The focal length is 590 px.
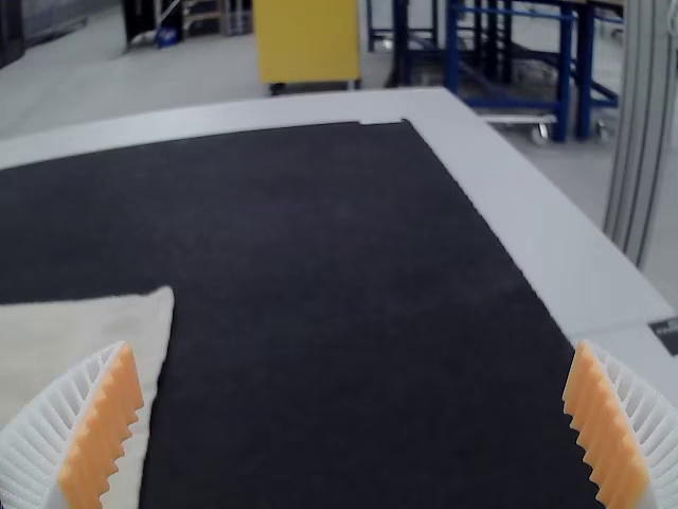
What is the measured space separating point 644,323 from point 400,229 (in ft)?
0.855

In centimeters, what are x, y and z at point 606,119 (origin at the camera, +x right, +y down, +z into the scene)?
(169.8, -96.9, 336.3)

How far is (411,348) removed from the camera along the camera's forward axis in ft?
1.367

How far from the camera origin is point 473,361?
400 mm

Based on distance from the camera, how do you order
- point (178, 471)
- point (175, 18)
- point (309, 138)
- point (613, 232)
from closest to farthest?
point (178, 471), point (309, 138), point (613, 232), point (175, 18)

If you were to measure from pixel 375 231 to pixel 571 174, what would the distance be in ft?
8.010

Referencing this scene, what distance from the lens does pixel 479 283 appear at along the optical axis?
0.485 metres

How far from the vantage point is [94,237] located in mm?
590

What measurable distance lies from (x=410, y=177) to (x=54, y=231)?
43.3 centimetres

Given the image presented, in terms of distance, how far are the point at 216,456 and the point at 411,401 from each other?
12.9 centimetres

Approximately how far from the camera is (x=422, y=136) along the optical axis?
83.1 centimetres

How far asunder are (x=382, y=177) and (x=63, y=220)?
1.301 feet

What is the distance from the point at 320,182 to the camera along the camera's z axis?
0.683m

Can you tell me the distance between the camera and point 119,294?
489mm

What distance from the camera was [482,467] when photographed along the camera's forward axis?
12.36 inches

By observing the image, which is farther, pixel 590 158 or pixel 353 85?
pixel 353 85

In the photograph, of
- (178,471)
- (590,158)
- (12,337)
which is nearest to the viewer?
(178,471)

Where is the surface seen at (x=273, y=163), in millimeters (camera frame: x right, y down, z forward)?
(-95, -134, 746)

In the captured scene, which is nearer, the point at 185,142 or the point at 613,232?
the point at 185,142

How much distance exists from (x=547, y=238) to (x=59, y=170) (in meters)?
0.702

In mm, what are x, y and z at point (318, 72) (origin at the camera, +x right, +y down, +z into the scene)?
(-185, -1259, 3601)

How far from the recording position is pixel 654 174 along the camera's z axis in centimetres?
91.9

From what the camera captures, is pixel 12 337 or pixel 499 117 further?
pixel 499 117
